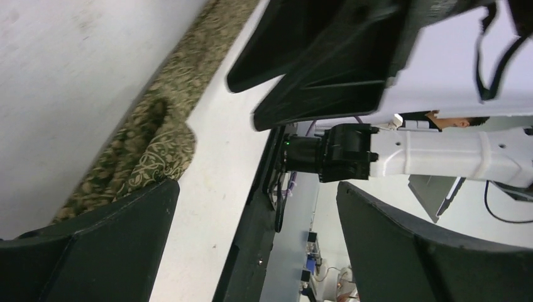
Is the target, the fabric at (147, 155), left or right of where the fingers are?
left
